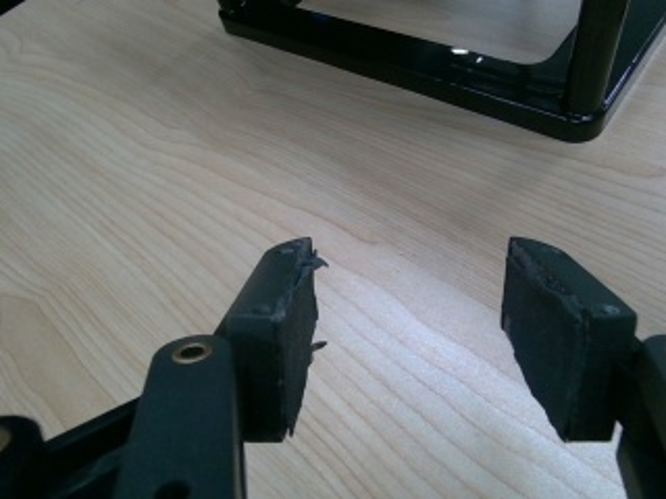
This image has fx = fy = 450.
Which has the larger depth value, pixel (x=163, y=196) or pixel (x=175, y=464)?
pixel (x=163, y=196)

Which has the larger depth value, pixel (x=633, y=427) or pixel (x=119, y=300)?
pixel (x=119, y=300)

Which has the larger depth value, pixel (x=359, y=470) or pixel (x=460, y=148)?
pixel (x=460, y=148)

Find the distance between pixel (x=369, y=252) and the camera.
0.199m

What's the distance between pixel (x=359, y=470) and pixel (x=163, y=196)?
0.178m

